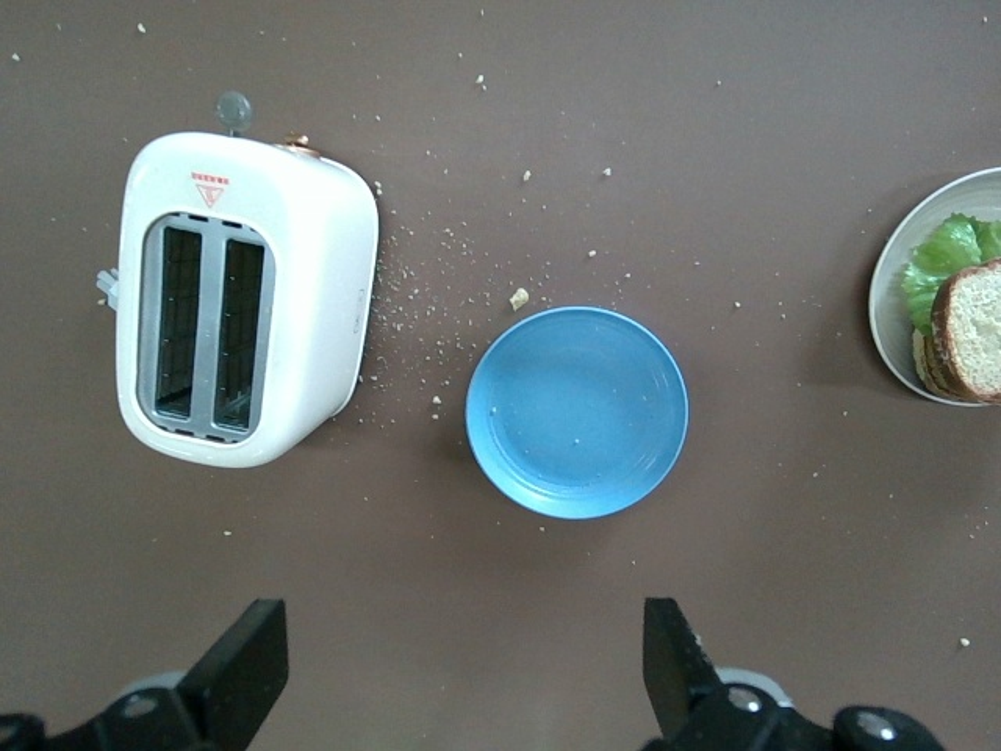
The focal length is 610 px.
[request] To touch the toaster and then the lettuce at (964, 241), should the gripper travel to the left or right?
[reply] right
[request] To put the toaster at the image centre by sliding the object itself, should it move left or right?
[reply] right
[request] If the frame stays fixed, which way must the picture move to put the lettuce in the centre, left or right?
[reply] left
